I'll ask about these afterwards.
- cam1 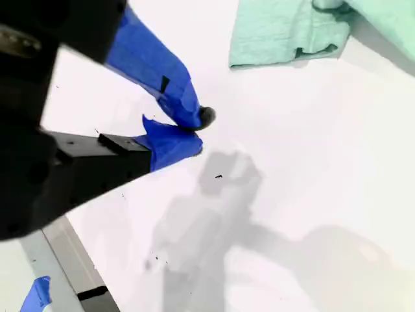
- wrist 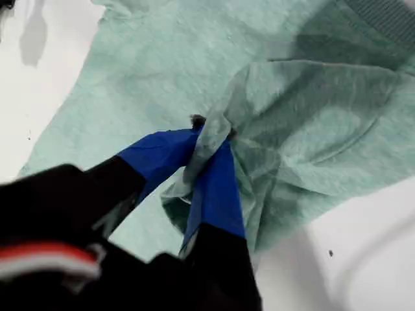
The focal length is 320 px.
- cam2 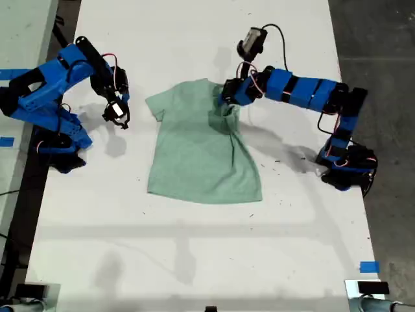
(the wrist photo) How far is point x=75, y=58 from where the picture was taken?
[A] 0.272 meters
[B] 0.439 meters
A
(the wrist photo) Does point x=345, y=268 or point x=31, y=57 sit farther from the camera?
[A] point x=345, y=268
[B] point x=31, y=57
B
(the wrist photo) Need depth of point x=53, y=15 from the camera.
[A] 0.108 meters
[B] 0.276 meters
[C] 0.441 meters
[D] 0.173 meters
B
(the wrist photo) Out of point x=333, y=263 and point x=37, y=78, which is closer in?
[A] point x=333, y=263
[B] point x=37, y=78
A
